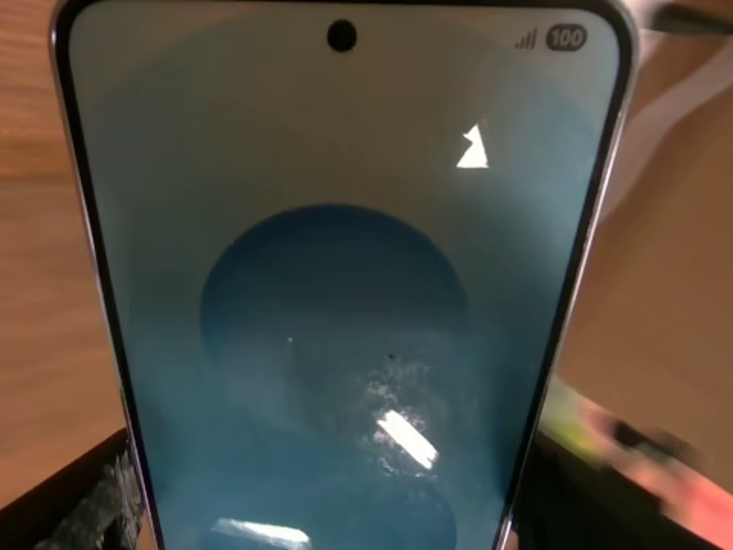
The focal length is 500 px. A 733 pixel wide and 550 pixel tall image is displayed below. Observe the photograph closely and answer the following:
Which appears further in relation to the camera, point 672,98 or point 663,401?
point 663,401

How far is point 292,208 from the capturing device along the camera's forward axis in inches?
2.68

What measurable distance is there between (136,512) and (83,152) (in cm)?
6.4

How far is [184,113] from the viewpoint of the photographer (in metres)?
0.06

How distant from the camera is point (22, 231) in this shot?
0.15 m

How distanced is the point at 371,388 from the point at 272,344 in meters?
0.02

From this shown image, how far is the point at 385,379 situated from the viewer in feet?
0.26

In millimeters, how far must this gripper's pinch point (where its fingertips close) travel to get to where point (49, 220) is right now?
124

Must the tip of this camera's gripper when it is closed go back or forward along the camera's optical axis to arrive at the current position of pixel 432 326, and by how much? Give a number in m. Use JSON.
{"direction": "back", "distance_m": 0.018}

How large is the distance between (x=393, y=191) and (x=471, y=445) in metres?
0.05

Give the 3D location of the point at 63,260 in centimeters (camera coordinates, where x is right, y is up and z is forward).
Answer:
(-10.5, 0.5, 16.4)

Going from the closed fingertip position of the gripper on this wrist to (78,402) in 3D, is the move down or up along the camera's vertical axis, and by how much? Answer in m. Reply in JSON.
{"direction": "down", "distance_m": 0.021}

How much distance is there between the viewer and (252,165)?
65 mm

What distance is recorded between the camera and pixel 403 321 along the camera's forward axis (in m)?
0.08

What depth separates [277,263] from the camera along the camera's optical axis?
0.234ft

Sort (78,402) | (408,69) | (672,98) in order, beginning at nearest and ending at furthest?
(408,69), (78,402), (672,98)

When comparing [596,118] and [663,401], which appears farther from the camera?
[663,401]

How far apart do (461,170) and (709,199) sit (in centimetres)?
80.4

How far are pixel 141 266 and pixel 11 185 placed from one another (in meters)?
0.10

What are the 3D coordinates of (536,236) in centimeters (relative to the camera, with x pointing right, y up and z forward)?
(2.4, 0.6, 7.2)

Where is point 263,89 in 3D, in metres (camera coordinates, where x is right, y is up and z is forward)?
(-0.013, 0.023, 0.061)

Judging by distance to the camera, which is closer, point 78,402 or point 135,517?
point 135,517

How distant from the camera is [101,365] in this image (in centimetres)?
20.0

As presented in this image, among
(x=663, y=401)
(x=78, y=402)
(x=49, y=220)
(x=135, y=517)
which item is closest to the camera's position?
(x=135, y=517)

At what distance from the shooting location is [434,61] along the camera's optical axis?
61mm

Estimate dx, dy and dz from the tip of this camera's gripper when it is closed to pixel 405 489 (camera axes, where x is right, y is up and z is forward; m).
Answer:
(0.015, -0.005, -0.005)

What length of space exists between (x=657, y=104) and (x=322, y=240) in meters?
0.52
